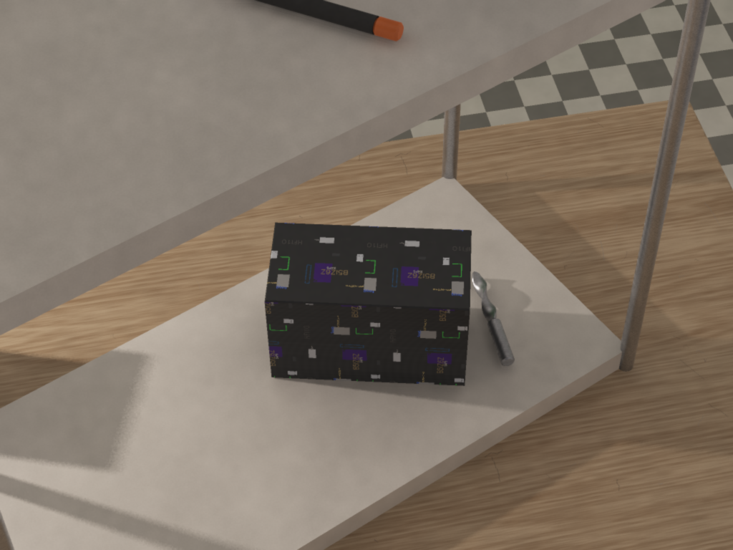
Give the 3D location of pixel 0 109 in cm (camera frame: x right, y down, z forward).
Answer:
(-15.9, -7.1, 65.7)

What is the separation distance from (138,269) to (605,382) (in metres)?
0.322

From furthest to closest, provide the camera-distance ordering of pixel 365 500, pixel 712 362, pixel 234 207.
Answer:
1. pixel 712 362
2. pixel 365 500
3. pixel 234 207

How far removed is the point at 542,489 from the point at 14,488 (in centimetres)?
31.4

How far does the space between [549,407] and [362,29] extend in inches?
13.64

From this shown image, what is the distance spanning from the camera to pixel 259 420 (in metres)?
0.926

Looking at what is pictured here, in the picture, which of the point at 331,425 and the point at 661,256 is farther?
the point at 661,256

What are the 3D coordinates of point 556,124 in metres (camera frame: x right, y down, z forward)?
(0.140, -0.110, 1.116)

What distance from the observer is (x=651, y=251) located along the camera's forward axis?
2.892 ft

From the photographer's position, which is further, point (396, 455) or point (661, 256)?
point (661, 256)

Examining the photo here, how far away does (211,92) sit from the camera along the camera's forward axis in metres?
0.663

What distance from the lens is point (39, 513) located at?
2.905 feet

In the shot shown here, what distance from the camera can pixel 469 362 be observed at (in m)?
0.954

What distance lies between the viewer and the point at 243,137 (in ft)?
2.116

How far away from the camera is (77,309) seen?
1007mm

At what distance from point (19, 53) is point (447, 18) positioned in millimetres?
194

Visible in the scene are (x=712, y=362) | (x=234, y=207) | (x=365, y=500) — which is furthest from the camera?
(x=712, y=362)

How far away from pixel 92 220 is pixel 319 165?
0.101 m

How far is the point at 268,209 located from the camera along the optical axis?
1064 millimetres

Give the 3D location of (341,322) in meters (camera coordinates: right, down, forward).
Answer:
(-0.015, 0.028, 0.900)

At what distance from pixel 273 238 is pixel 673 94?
26.3cm

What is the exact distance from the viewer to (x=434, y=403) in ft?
3.064
